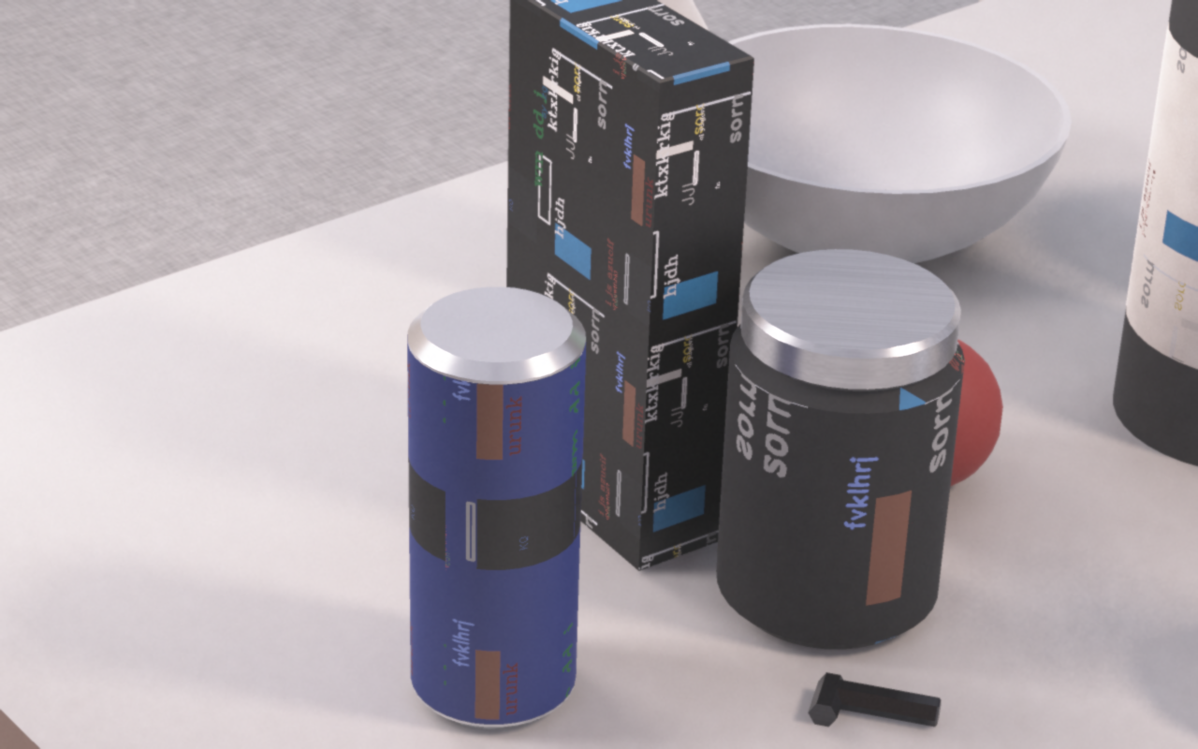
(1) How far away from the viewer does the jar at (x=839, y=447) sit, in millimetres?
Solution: Along the camera's viewing axis, the jar at (x=839, y=447) is 828 mm out.
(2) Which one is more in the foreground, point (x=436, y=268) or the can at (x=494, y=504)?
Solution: Of the can at (x=494, y=504) and point (x=436, y=268), the one nearer the lens is the can at (x=494, y=504).
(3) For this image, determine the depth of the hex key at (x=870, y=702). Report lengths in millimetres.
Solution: The hex key at (x=870, y=702) appears at a camera distance of 841 mm.
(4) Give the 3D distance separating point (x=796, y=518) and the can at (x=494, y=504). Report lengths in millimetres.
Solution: The vector from point (x=796, y=518) to the can at (x=494, y=504) has a length of 111 mm.
